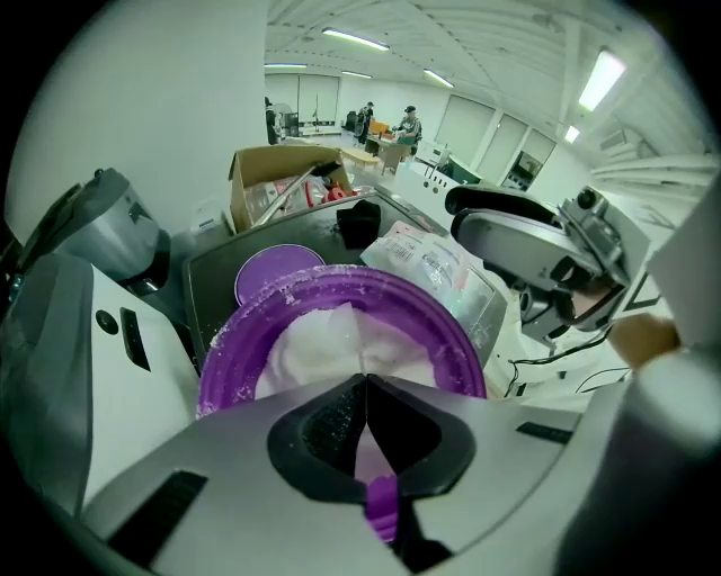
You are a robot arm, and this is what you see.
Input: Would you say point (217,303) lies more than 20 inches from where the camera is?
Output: no
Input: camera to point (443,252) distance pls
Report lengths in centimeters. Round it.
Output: 30 centimeters
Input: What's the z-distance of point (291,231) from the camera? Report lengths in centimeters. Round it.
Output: 37 centimeters
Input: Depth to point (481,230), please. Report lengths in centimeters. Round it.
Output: 8 centimeters
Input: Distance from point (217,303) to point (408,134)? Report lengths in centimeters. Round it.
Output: 478 centimeters
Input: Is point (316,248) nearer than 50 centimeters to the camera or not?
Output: yes
